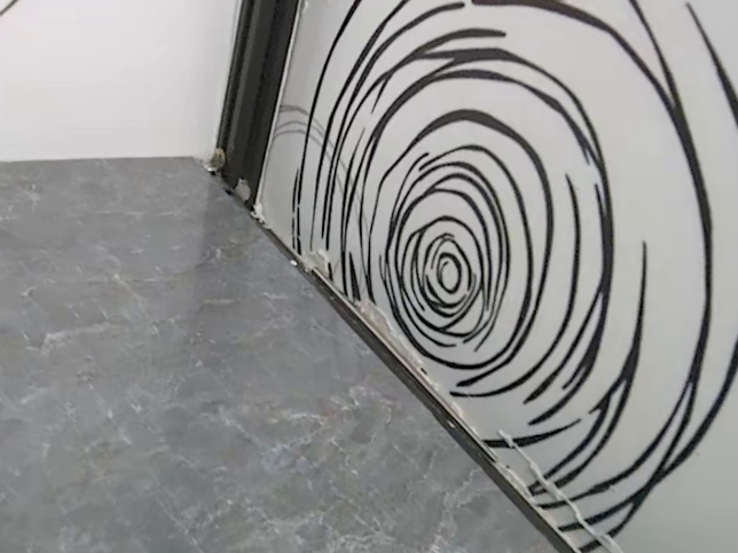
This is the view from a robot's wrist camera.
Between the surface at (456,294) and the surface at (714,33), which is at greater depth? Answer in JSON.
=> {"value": "surface at (456,294)"}
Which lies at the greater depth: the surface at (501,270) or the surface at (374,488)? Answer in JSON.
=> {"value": "surface at (501,270)"}
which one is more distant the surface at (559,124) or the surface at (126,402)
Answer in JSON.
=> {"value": "surface at (559,124)"}
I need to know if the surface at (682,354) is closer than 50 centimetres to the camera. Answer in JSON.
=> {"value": true}
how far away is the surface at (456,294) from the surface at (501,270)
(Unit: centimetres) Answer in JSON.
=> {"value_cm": 3.3}
